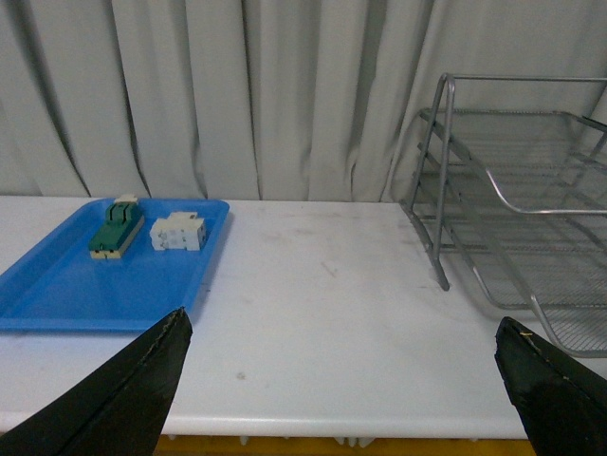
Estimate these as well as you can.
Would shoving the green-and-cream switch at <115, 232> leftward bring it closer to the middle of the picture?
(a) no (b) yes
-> a
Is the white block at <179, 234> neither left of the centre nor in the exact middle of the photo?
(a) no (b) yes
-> a
